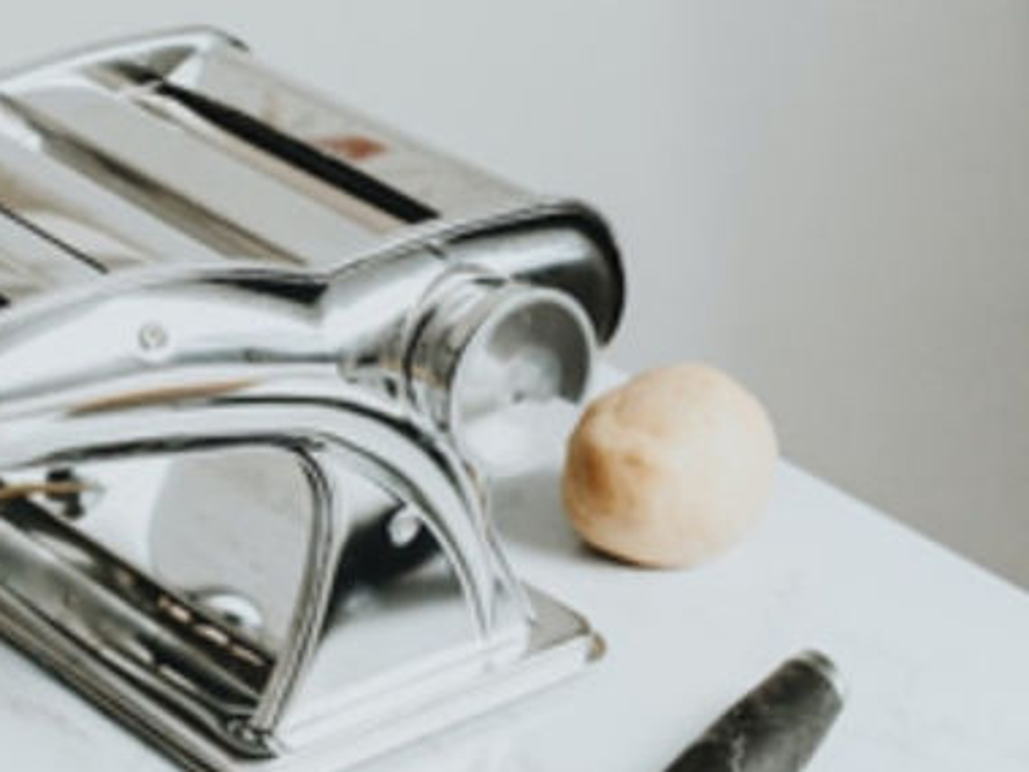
the base plate located at x=155, y=702 depth value ... 97.8 cm.
the stainless steel pasta maker located at x=158, y=380 camera depth ... 88.9 cm.
estimated 3D distance, the black handle grip located at x=732, y=767 to the round ball of dough located at x=670, y=467 ... 10.9 cm.
line length the base plate located at x=155, y=702 to the spot at pixel x=1005, y=686 ... 23.0 cm.
the black handle grip located at x=732, y=767 observed depth ... 94.3 cm.
the round ball of dough located at x=670, y=467 observed depth ... 102.0 cm.
